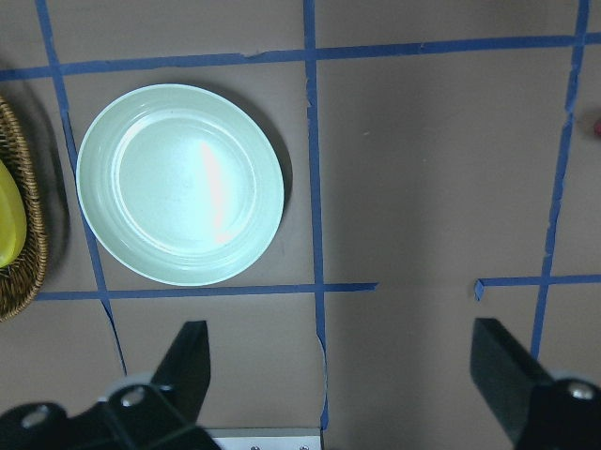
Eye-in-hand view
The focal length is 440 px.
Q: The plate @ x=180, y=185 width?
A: Approximately 19.7 cm.
